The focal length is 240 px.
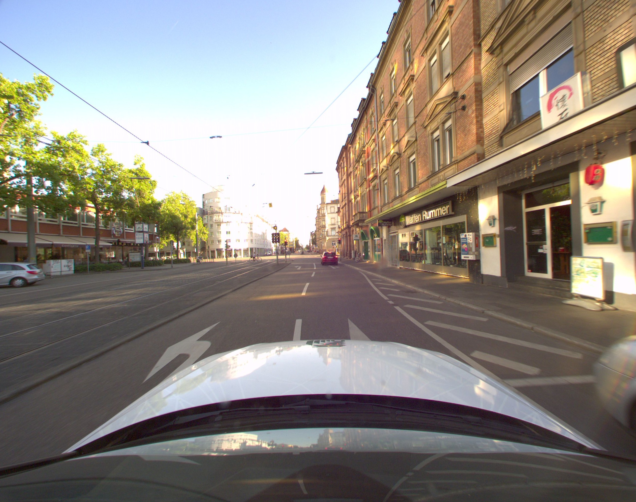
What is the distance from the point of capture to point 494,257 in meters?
8.39

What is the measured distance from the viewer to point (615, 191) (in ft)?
16.7

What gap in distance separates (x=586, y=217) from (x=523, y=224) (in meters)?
2.35

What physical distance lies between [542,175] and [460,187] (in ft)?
8.96

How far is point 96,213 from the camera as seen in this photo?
26.1 meters

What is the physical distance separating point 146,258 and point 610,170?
4275 centimetres

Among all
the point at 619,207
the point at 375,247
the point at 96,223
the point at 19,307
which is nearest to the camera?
the point at 619,207

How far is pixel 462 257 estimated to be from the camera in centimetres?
948

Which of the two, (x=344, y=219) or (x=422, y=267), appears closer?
(x=422, y=267)

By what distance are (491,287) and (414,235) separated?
10357 mm

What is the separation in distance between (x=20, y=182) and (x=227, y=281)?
20.8 metres

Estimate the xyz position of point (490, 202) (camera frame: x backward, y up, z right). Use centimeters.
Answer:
(-845, 166, 596)

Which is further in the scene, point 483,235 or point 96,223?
point 96,223

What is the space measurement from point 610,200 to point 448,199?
19.0 feet

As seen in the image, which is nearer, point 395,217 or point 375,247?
point 395,217

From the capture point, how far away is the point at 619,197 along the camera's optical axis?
502 cm

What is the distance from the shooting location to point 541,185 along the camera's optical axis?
23.9 feet

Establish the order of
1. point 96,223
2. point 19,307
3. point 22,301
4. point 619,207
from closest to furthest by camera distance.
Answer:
point 619,207
point 19,307
point 22,301
point 96,223

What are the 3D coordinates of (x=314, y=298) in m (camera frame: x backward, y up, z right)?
(-7.69, -1.56, -0.27)

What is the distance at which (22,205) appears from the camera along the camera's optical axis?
17.8 m

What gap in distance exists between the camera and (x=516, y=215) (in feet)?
26.1

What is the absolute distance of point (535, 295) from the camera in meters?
6.59

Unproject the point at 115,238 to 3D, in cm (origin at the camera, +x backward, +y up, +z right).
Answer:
(-3364, 150, -2924)
